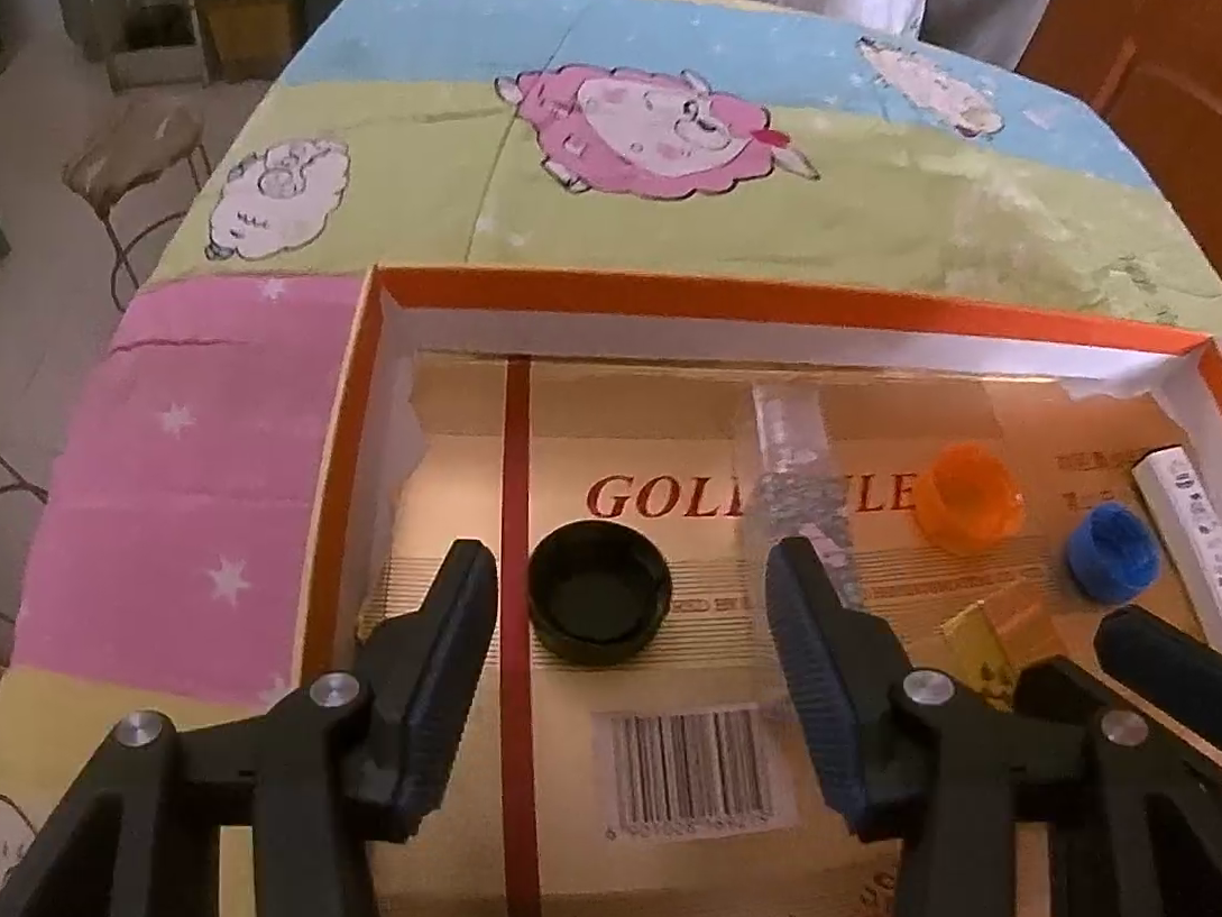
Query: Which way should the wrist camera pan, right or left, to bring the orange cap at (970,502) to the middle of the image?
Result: Right
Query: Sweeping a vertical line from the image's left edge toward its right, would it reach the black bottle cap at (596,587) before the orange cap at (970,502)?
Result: Yes
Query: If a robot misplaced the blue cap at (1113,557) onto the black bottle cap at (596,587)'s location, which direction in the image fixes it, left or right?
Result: Right
